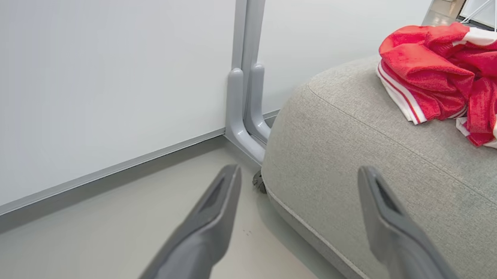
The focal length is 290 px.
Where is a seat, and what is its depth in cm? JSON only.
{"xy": [477, 205], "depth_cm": 33.7}
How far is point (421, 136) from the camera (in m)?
0.39
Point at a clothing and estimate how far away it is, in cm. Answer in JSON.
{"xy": [446, 66], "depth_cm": 36.0}
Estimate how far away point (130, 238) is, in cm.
54.3
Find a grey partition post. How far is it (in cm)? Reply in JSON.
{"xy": [246, 72], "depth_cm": 71.4}
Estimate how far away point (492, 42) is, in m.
0.36
